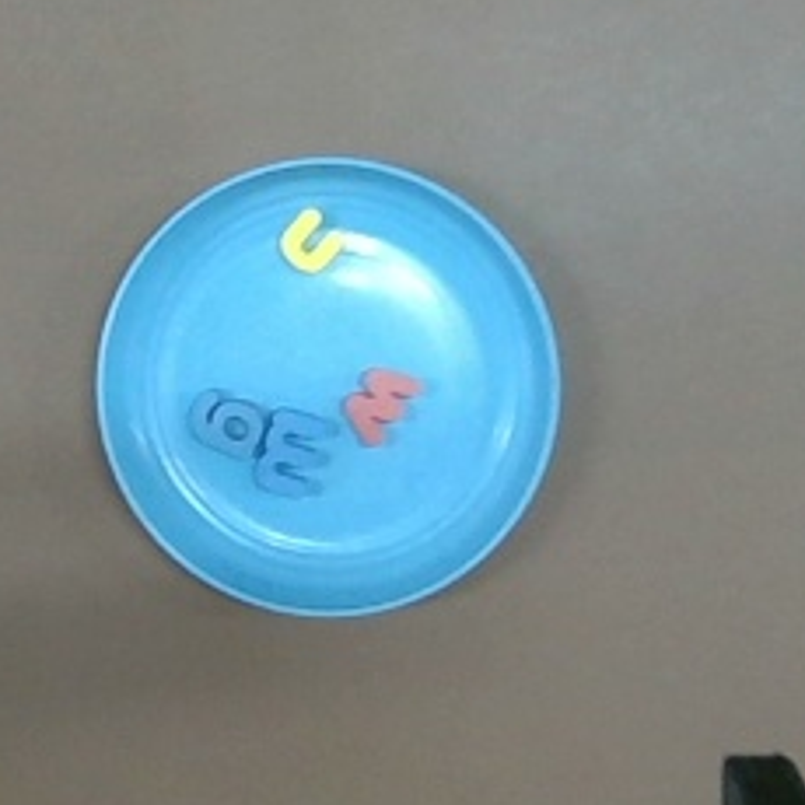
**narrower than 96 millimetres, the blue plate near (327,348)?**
no

